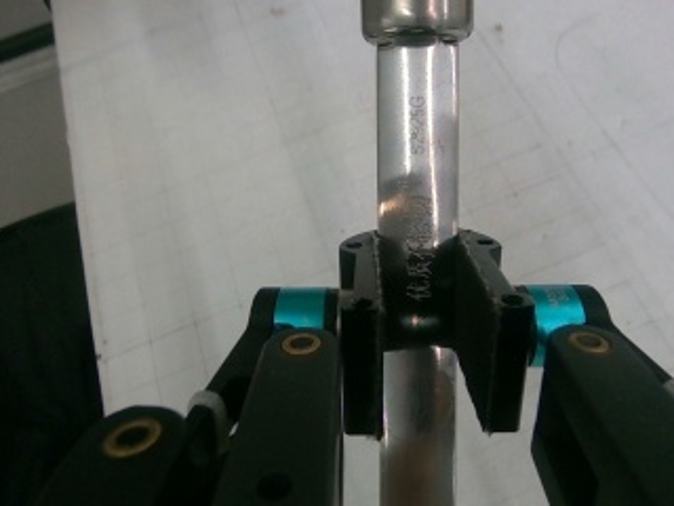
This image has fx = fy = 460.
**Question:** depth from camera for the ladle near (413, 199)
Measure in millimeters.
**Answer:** Looks like 100 millimeters.

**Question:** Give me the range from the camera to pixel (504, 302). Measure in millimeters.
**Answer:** Depth: 75 millimeters.

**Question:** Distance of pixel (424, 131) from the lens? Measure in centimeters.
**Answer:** 9.7 centimeters.

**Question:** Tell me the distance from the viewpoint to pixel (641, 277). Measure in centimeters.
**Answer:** Its depth is about 19.1 centimeters.

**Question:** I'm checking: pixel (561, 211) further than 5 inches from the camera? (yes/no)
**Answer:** yes

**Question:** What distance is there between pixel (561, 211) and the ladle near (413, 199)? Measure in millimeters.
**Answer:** Somewhere around 141 millimeters.

